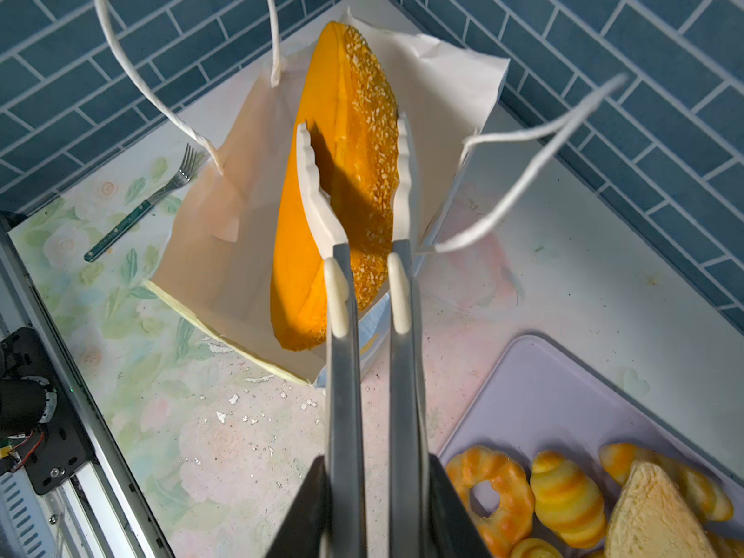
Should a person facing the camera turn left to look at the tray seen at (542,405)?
yes
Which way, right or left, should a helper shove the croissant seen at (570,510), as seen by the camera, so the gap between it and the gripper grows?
right
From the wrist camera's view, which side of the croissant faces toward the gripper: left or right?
left
